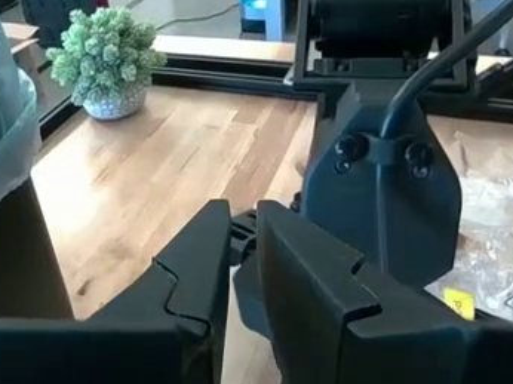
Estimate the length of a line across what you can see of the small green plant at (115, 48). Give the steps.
Physical size ≈ 13.6 cm
Opposite edges: (52, 65), (152, 39)
Size in pixels = √((152 − 52)² + (65 − 39)²) = 103 px
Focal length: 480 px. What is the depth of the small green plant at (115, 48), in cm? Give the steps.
Depth = focal length × physical size ÷ size in pixels = 480 × 13.6 ÷ 103 = 63.4 cm
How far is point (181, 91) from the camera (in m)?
0.720
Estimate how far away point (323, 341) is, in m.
0.061
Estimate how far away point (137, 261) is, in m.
0.451
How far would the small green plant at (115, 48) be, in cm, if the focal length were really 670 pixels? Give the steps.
Depth = focal length × physical size ÷ size in pixels = 670 × 13.6 ÷ 103 = 88.5 cm
